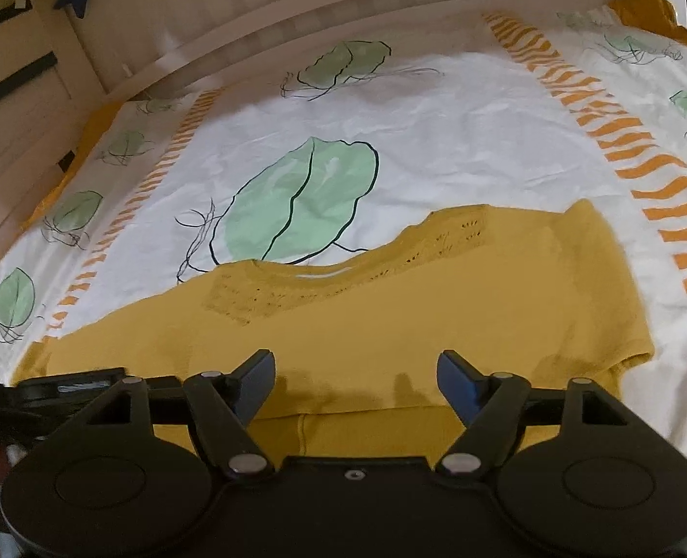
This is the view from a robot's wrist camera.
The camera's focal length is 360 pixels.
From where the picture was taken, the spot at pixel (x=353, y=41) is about 31.8 inches away.
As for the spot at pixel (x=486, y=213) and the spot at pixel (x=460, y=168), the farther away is the spot at pixel (x=460, y=168).
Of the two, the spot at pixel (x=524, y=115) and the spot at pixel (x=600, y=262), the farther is the spot at pixel (x=524, y=115).
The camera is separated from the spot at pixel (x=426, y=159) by 15.0 inches.
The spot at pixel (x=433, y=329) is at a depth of 9.1 inches.
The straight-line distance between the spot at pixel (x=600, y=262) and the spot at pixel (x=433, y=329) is 5.3 inches.
